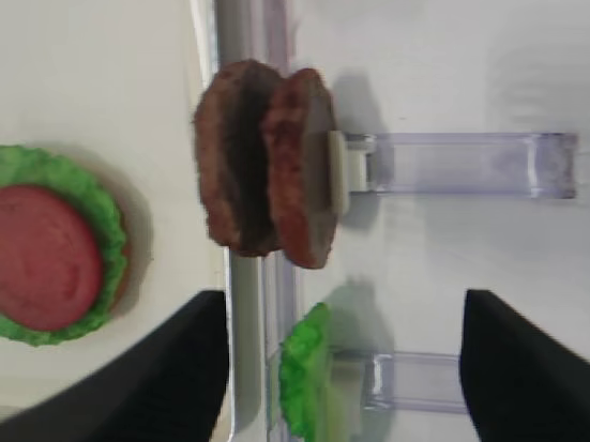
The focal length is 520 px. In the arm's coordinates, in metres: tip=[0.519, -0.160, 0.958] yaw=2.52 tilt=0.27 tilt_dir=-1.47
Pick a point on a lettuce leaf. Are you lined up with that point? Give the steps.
Lettuce leaf: pixel (34, 166)
Spot straight below the gripper: (399, 210)
Error right in the picture ≈ -0.199 m
Error up in the picture ≈ 0.021 m
Picture right, in the arm's axes = (cos(yaw), sin(yaw)) = (cos(2.52), sin(2.52)) = (-0.813, 0.582)
Picture up, in the arm's axes = (-sin(yaw), cos(yaw)) = (-0.582, -0.813)
Move = error right × picture right + error up × picture up = -0.199 × (-0.813, 0.582) + 0.021 × (-0.582, -0.813) = (0.150, -0.133) m
Goal = tip + move = (0.519, -0.160) + (0.150, -0.133) = (0.669, -0.293) m
Distance to move = √(0.150² + (-0.133)²) = 0.200 m
Lined up (within 0.02 m)? 0.200 ≥ 0.02, so no
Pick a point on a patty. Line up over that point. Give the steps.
Patty: pixel (233, 104)
Spot straight below the gripper: (399, 210)
Error right in the picture ≈ -0.063 m
Error up in the picture ≈ 0.053 m
Picture right, in the arm's axes = (cos(yaw), sin(yaw)) = (cos(2.52), sin(2.52)) = (-0.813, 0.582)
Picture up, in the arm's axes = (-sin(yaw), cos(yaw)) = (-0.582, -0.813)
Move = error right × picture right + error up × picture up = -0.063 × (-0.813, 0.582) + 0.053 × (-0.582, -0.813) = (0.020, -0.080) m
Goal = tip + move = (0.519, -0.160) + (0.020, -0.080) = (0.539, -0.240) m
Distance to move = √(0.020² + (-0.080)²) = 0.082 m
Lined up already (within 0.02 m)? 0.082 ≥ 0.02, so no
